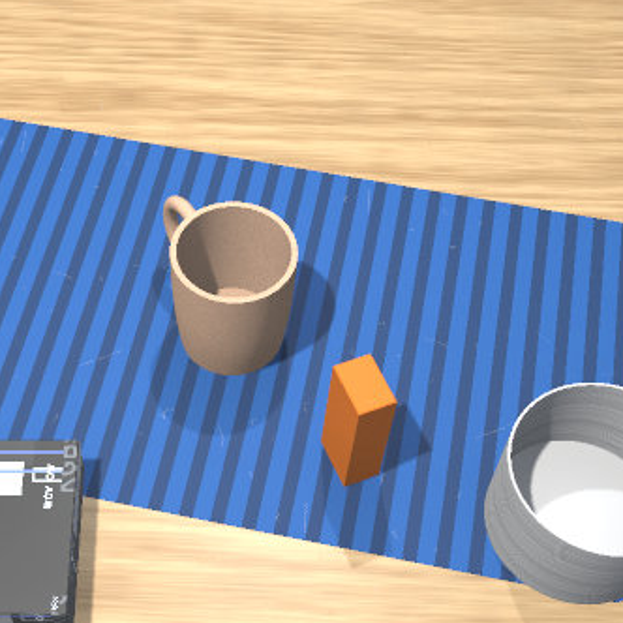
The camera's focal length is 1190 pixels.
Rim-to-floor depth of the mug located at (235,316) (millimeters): 83
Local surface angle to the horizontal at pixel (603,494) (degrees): 0
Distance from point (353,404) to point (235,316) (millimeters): 101
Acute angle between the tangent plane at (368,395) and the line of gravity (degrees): 90
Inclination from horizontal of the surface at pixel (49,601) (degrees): 0
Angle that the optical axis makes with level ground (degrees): 54
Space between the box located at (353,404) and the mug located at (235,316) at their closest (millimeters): 64
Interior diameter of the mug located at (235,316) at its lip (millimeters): 73
